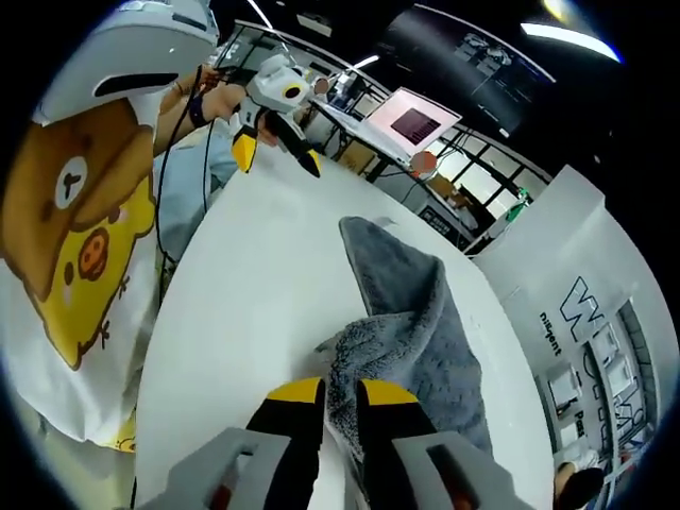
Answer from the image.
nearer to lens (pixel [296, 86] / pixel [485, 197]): pixel [296, 86]
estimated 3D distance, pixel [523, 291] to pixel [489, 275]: 0.50m
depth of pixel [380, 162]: 0.77m
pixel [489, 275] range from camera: 2.27m
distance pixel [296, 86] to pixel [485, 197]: 4.08m
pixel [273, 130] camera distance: 0.31m
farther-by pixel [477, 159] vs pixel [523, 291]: 1.56m
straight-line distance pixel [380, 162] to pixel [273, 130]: 0.56m
